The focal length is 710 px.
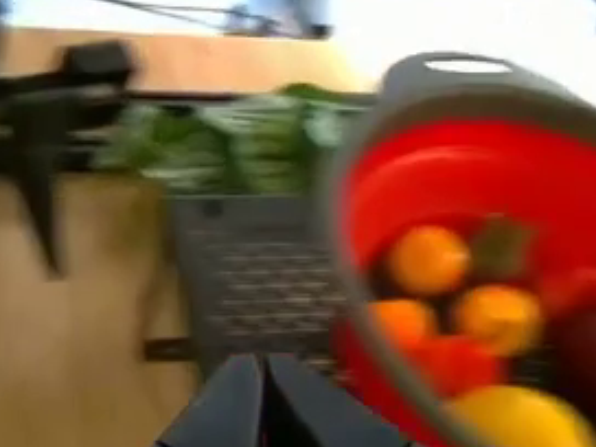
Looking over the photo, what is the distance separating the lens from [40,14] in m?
2.077

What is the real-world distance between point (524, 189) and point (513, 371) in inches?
3.15

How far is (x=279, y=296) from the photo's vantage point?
1.047 feet

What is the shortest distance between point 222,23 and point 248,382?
2287 millimetres

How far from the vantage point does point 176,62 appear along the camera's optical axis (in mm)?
638

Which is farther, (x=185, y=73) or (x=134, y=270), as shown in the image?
(x=185, y=73)

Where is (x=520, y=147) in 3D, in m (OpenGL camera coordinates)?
(0.095, 0.033, -0.328)

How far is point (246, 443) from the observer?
0.073 m

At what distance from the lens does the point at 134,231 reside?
0.497m

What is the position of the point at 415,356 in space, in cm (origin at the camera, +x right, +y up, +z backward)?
(4.5, -5.2, -28.6)

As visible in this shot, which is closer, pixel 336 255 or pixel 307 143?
pixel 336 255

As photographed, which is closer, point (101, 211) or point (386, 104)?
point (386, 104)

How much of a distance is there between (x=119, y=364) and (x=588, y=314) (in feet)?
0.849

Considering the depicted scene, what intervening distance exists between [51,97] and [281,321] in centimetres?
14.0

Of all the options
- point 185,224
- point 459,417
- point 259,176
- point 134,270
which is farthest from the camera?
point 134,270

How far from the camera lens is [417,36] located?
251.8 cm

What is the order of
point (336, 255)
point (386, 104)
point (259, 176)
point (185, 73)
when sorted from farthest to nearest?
point (185, 73), point (259, 176), point (386, 104), point (336, 255)

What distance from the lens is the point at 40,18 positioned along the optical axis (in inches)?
80.88

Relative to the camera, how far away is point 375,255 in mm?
318

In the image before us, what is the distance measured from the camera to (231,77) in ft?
2.110

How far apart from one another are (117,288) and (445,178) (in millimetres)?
238

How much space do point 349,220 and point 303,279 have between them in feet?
0.185

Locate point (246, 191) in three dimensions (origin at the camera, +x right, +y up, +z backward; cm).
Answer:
(-2.8, 1.6, -37.5)
